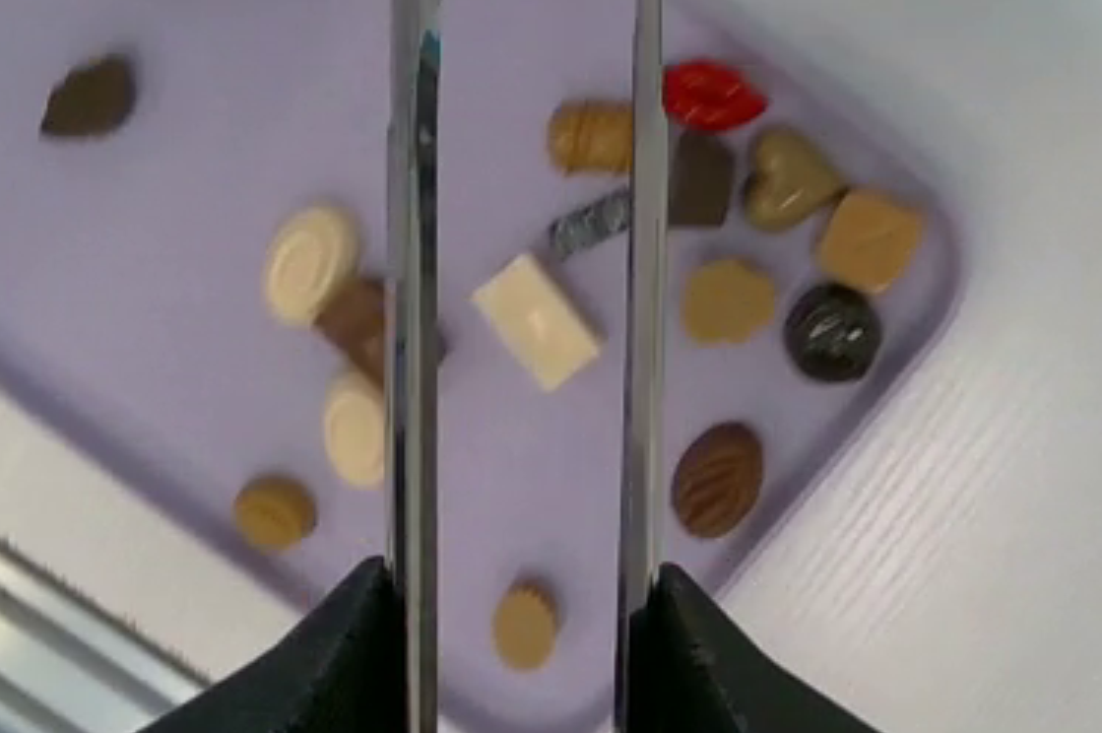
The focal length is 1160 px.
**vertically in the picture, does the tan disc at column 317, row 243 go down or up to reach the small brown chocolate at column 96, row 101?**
up

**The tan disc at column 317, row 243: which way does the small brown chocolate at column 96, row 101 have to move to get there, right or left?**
right

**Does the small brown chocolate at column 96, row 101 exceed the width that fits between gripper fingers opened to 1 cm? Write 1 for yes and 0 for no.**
1

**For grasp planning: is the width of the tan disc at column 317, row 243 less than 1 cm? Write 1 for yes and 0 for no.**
0

